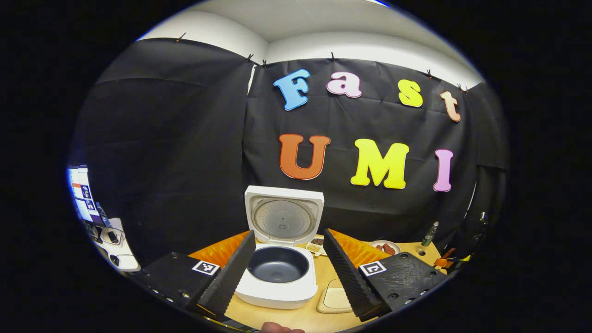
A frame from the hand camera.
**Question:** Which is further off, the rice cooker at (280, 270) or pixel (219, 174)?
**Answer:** pixel (219, 174)

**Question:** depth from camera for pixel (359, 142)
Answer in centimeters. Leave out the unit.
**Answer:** 77.9

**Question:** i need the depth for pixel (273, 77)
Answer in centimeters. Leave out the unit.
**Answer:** 89.9

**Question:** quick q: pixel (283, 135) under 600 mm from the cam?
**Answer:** no

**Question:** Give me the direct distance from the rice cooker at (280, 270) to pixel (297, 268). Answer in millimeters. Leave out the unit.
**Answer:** 59

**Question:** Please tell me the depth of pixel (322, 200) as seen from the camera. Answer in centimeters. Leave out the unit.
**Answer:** 39.0

